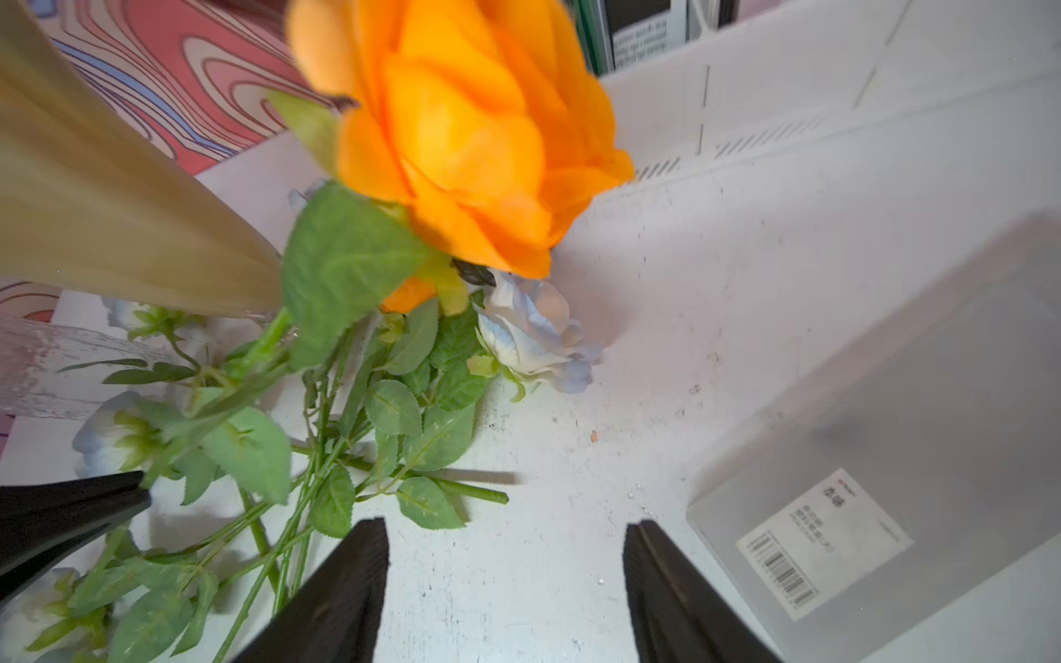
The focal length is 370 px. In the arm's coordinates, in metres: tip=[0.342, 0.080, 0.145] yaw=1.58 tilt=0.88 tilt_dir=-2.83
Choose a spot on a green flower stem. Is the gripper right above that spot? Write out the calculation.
Green flower stem: at (274, 578)
Where the gripper would land: (596, 508)
Gap right in the image ≈ -0.244 m
Gap up in the image ≈ -0.052 m
Image right, in the arm's axes = (cos(yaw), sin(yaw)) = (cos(1.58), sin(1.58)) = (-0.009, 1.000)
Image up, in the arm's axes = (-sin(yaw), cos(yaw)) = (-1.000, -0.009)
Move = gap right · image right + gap up · image up = -0.244 · (-0.009, 1.000) + (-0.052) · (-1.000, -0.009) = (0.054, -0.244) m
Target = tip + move = (0.342, 0.080) + (0.054, -0.244) = (0.396, -0.164) m
Length of the move = √(0.054² + (-0.244)²) = 0.250 m
Lined up (within 0.02 m)? 0.250 ≥ 0.02, so no
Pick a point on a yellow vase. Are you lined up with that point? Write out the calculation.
Yellow vase: at (112, 224)
Where the gripper would land: (596, 508)
Gap right in the image ≈ -0.228 m
Gap up in the image ≈ 0.134 m
Image right, in the arm's axes = (cos(yaw), sin(yaw)) = (cos(1.58), sin(1.58)) = (-0.009, 1.000)
Image up, in the arm's axes = (-sin(yaw), cos(yaw)) = (-1.000, -0.009)
Move = gap right · image right + gap up · image up = -0.228 · (-0.009, 1.000) + 0.134 · (-1.000, -0.009) = (-0.132, -0.229) m
Target = tip + move = (0.342, 0.080) + (-0.132, -0.229) = (0.210, -0.149) m
Length of the move = √((-0.132)² + (-0.229)²) = 0.264 m
Lined up (within 0.02 m)? 0.264 ≥ 0.02, so no
